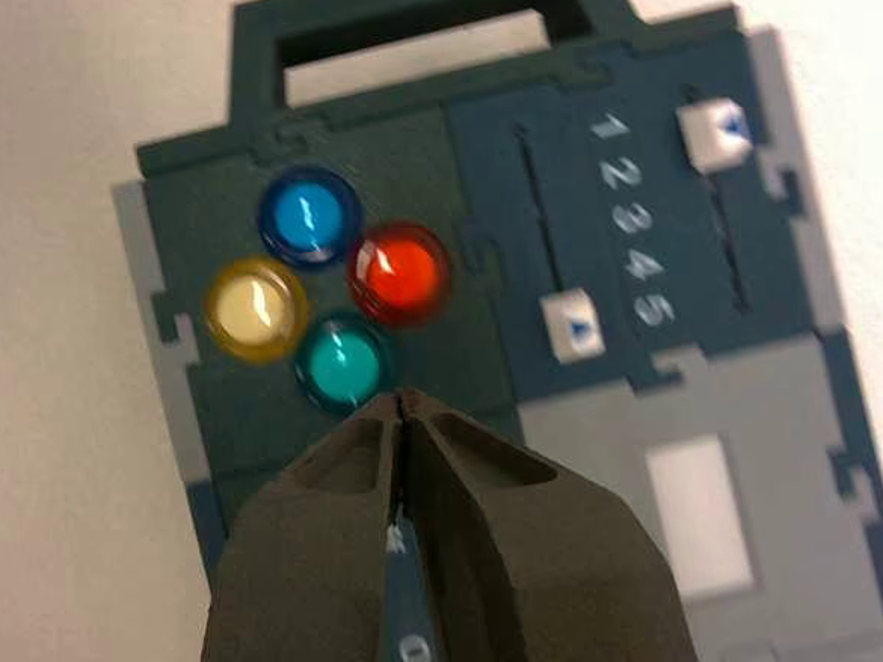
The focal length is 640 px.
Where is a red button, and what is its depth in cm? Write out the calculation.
Position in the image: (399, 273)
Opposite edges: (399, 222), (399, 326)
Apparent size = 326 - 222 = 104 px
True size ≈ 3.3 cm
Distance = focal length · true size / apparent size = 640 · 3.3 / 104 = 20.3 cm
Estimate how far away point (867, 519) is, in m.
0.21
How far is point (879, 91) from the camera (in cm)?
29.2
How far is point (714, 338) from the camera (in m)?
0.21
